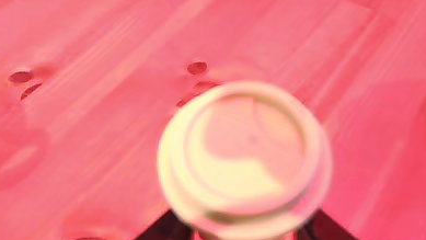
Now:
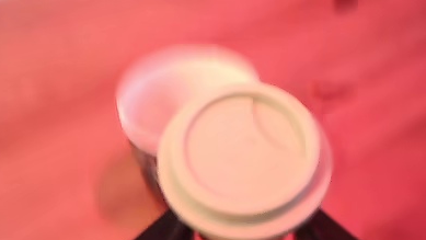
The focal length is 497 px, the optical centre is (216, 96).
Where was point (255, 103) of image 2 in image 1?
moved
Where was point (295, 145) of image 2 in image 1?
moved
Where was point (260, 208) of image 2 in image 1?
moved
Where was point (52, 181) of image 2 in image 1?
out of view
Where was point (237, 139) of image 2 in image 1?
moved
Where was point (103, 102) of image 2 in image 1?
out of view
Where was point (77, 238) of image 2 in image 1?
out of view
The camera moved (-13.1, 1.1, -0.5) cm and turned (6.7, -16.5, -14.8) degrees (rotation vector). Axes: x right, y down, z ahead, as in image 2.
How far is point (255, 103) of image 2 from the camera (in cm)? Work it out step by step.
In image 1: it moved, so can't triangulate
Depth ≈ 10.2 cm
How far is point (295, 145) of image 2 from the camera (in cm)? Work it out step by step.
In image 1: it moved, so can't triangulate
Depth ≈ 9.4 cm
